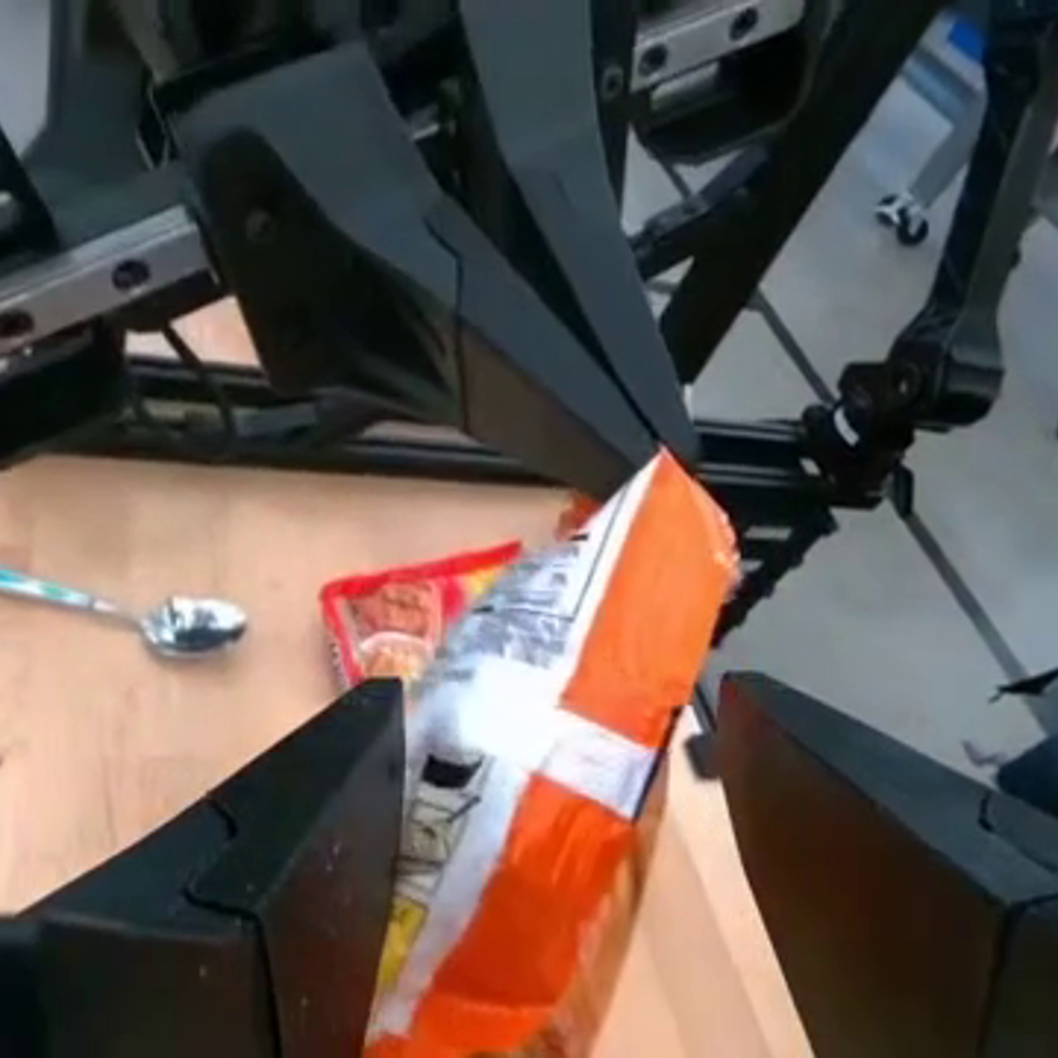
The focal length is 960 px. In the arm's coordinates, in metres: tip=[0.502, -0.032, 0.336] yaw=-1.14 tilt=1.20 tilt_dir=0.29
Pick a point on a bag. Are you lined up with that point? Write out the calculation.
Bag: pixel (545, 733)
Where the gripper would land, going straight down: (554, 705)
Gap right in the image ≈ 0.000 m
Gap up in the image ≈ -0.003 m
Image right, in the arm's axes = (cos(yaw), sin(yaw)) = (cos(-1.14), sin(-1.14)) = (0.418, -0.909)
Image up, in the arm's axes = (-sin(yaw), cos(yaw)) = (0.909, 0.418)
Move = gap right × image right + gap up × image up = 0.000 × (0.418, -0.909) + (-0.003) × (0.909, 0.418) = (-0.003, -0.001) m
Target = tip + move = (0.502, -0.032) + (-0.003, -0.001) = (0.499, -0.033) m
Length of the move = √((-0.003)² + (-0.001)²) = 0.003 m
Lined up (within 0.02 m)? 0.003 < 0.02, so yes
